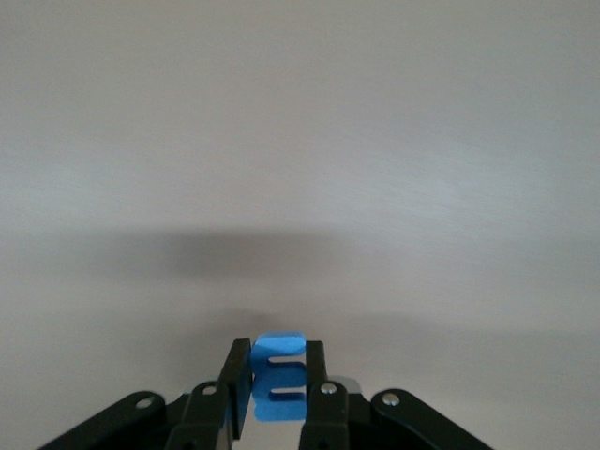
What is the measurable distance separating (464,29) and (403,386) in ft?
0.707

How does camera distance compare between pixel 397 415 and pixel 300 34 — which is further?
pixel 300 34

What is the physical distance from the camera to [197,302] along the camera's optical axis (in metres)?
0.221

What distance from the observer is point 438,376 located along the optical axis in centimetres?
21.9

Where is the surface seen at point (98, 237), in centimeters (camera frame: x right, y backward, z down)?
(-12.6, -22.3, 0.7)

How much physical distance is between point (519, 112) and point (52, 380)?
329 millimetres

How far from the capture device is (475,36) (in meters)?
0.211

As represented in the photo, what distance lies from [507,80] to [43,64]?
0.919 feet

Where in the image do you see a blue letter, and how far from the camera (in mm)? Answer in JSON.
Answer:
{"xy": [278, 377], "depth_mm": 143}

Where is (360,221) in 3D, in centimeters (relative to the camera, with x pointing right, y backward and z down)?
(3.5, -21.6, -0.3)

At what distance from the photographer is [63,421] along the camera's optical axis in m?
0.226

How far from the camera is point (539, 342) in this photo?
216 mm

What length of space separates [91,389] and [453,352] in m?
0.226

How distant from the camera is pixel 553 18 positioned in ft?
0.684

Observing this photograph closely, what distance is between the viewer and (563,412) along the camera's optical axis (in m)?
0.217

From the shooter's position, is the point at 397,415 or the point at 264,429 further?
the point at 264,429

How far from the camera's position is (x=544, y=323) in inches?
8.49
